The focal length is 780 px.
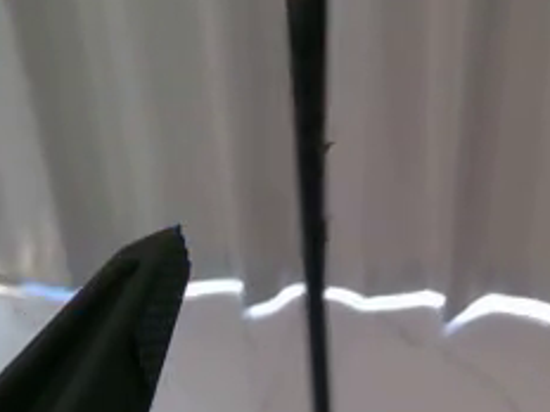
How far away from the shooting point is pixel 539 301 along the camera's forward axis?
4.963 feet

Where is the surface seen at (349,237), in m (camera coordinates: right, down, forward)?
(0.156, 0.066, 1.555)

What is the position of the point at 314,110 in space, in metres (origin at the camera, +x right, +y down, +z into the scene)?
(0.038, -0.085, 0.700)

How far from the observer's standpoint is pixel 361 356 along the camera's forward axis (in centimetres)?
144.1

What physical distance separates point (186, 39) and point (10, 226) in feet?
1.875

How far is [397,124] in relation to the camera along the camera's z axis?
1.435 meters

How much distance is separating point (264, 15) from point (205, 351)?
0.631m

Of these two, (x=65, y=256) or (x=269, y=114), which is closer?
(x=269, y=114)

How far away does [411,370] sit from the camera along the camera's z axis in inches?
54.77

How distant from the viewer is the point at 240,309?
1.610m

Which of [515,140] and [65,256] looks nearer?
[515,140]

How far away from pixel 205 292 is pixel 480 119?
676 mm

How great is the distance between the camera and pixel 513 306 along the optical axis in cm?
152.6

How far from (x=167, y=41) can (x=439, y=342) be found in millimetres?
756

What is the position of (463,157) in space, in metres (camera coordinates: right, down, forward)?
(0.354, -0.091, 1.407)

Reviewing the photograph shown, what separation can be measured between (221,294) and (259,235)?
17.1 cm

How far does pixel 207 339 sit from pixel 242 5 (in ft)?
2.057

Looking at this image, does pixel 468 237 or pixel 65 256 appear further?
pixel 65 256

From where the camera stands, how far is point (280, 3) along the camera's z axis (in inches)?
54.83

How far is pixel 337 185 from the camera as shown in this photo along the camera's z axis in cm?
151.4

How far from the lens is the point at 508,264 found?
1512mm
